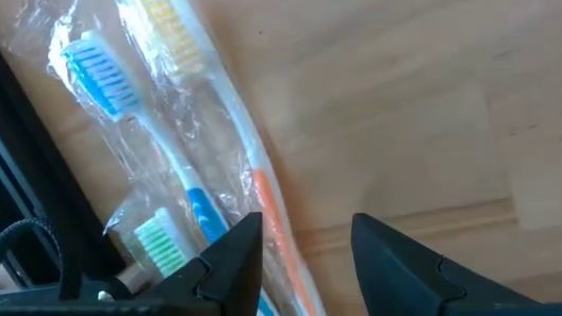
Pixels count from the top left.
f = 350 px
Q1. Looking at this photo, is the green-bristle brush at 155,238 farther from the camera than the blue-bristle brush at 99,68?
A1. Yes

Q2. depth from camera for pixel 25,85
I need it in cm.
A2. Around 15.1 cm

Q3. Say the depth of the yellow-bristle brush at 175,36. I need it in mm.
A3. Around 110 mm

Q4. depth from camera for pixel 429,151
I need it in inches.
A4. Around 3.8 in

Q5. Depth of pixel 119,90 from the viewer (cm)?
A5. Around 11.8 cm

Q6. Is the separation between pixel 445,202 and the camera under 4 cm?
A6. No

